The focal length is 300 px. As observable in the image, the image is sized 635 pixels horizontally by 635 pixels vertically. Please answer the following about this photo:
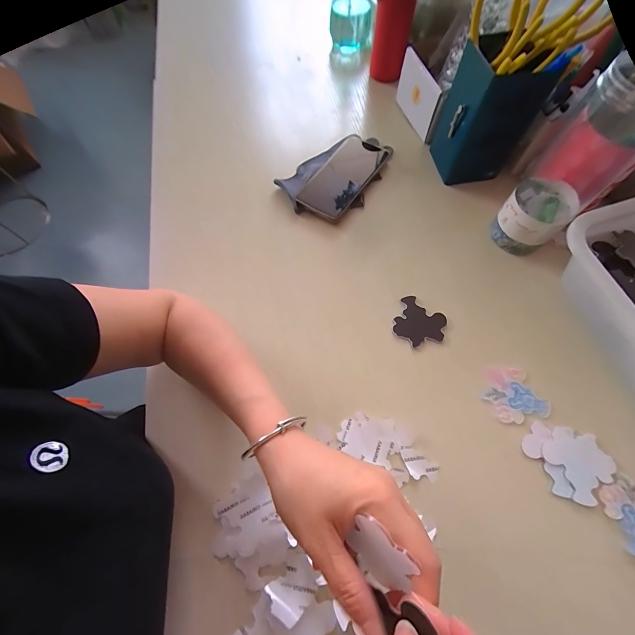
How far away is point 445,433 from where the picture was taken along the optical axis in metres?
0.324

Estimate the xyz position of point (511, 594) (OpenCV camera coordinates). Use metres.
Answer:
(0.174, 0.249, 0.267)

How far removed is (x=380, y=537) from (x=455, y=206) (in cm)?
45.8

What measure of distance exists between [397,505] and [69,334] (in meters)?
0.249

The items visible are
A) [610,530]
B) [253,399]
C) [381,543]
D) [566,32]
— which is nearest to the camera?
[381,543]

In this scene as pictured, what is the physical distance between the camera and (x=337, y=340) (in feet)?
1.207

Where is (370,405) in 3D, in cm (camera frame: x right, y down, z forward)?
(6.0, 10.0, 33.6)

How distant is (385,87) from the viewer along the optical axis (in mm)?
610

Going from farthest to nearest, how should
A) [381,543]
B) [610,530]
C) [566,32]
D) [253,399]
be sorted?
[566,32], [610,530], [253,399], [381,543]

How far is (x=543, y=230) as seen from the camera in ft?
1.202

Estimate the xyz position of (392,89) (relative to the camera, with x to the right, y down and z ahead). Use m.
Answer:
(0.154, -0.466, 0.606)

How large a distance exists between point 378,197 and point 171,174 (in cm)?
45.5

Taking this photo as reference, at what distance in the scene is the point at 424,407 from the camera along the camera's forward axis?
1.099ft

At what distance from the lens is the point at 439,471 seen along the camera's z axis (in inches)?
12.07

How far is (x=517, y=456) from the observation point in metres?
0.312

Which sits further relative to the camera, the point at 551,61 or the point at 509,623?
the point at 551,61

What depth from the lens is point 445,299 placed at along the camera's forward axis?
385mm

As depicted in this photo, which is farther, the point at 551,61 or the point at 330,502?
the point at 551,61

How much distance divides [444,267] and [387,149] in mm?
232

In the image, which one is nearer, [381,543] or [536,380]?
[381,543]

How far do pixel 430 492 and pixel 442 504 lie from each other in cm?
1.4

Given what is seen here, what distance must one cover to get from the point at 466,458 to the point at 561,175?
38.2 centimetres

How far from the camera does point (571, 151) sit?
1.204ft
